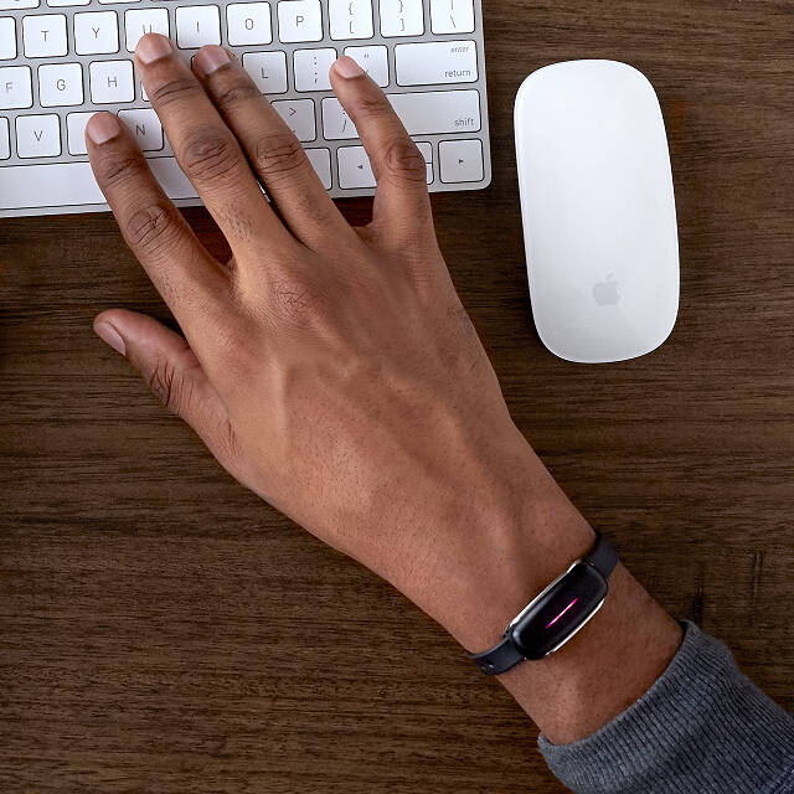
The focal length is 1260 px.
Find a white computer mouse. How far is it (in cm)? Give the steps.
Location: (597, 210)
Opposite edges: (582, 61), (612, 359)
Apparent span = √((612 − 582)² + (359 − 61)²) = 300 px
True span ≈ 11.3 cm
Distance from the camera = focal length × true span / apparent span = 1260 × 11.3 / 300 = 47.5 cm
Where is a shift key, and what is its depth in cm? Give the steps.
Location: (438, 112)
Opposite edges: (395, 109), (479, 113)
Apparent span = √((479 − 395)² + (113 − 109)²) = 84 px
True span ≈ 3.2 cm
Distance from the camera = focal length × true span / apparent span = 1260 × 3.2 / 84 = 48.0 cm
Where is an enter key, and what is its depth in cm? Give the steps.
Location: (436, 62)
Opposite edges: (395, 65), (475, 61)
Apparent span = √((475 − 395)² + (65 − 61)²) = 80 px
True span ≈ 3.0 cm
Distance from the camera = focal length × true span / apparent span = 1260 × 3.0 / 80 = 47.2 cm
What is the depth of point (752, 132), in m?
0.493
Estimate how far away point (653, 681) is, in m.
0.460
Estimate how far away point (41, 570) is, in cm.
49.5
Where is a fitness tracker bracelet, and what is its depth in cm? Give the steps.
Location: (553, 612)
Opposite edges: (485, 674), (617, 552)
Apparent span = √((617 − 485)² + (674 − 552)²) = 180 px
True span ≈ 6.3 cm
Distance from the camera = focal length × true span / apparent span = 1260 × 6.3 / 180 = 44.1 cm
